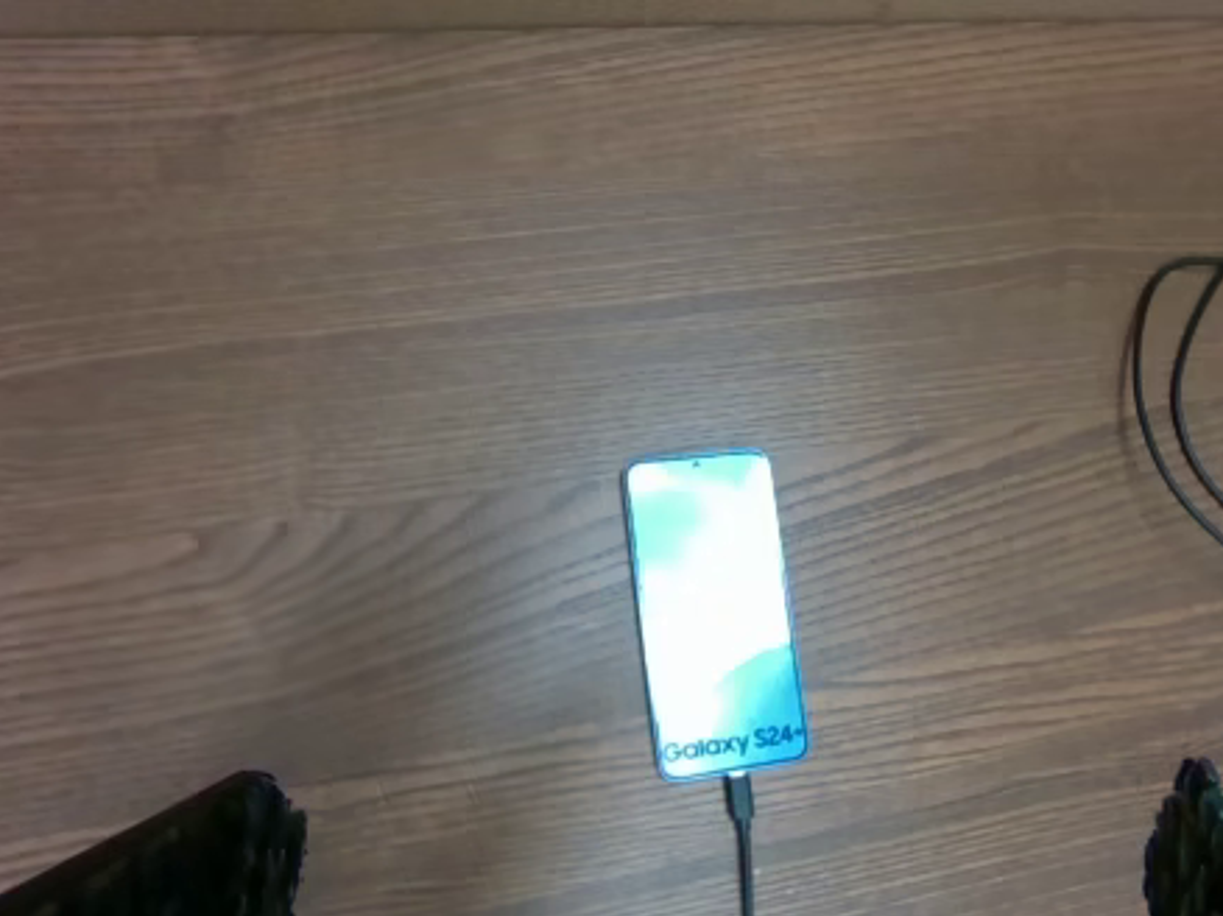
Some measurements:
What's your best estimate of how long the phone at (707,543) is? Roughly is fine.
16 cm

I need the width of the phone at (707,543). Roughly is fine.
7 cm

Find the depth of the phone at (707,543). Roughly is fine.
46 cm

